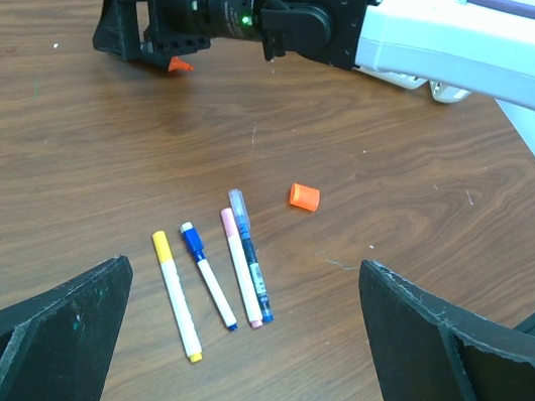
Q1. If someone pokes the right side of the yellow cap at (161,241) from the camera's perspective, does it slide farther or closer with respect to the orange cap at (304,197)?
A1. Farther

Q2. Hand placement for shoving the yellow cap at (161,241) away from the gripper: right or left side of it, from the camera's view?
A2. Right

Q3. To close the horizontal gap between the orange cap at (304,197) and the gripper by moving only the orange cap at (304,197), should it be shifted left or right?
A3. Left

